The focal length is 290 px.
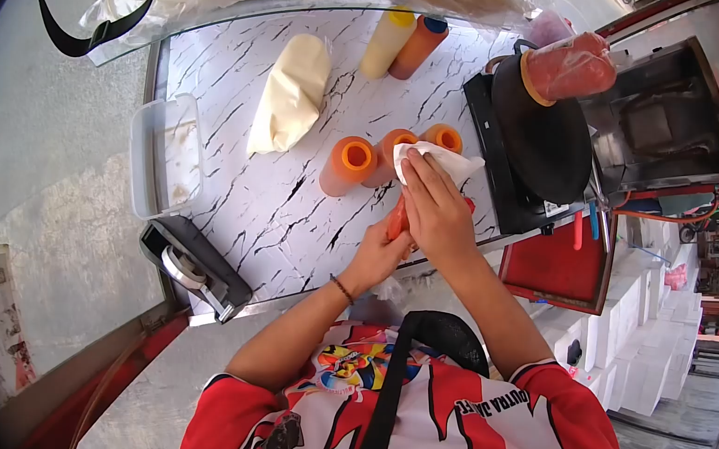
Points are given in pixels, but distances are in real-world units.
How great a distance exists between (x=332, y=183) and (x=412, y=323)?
0.888 feet

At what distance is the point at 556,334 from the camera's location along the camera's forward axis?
5.493ft

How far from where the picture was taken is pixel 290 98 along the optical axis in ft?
1.449

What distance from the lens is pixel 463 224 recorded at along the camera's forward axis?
12.29 inches

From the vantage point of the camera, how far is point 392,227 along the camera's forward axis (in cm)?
41.1

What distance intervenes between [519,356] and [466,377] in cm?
12.4

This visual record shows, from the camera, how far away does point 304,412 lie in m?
0.242

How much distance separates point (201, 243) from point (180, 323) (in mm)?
150

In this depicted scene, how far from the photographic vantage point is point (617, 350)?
1550 millimetres

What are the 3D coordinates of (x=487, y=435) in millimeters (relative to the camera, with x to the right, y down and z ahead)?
(106, 182, 177)

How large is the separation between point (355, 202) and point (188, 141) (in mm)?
344

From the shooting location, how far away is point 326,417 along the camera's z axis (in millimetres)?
236

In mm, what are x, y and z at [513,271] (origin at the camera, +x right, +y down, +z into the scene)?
(798, 243, 1325)

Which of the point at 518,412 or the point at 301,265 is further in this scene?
the point at 301,265

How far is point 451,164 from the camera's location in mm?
365

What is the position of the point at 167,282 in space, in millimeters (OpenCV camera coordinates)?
(-362, 106, 441)

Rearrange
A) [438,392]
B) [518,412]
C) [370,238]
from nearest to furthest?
[518,412], [438,392], [370,238]

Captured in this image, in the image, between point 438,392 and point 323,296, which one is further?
point 323,296

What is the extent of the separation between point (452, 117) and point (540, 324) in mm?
2162

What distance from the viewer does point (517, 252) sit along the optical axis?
131.5 centimetres

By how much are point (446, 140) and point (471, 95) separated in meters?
0.281

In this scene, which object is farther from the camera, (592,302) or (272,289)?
(592,302)

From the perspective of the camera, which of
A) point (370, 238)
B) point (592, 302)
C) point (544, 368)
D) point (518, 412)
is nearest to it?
point (518, 412)
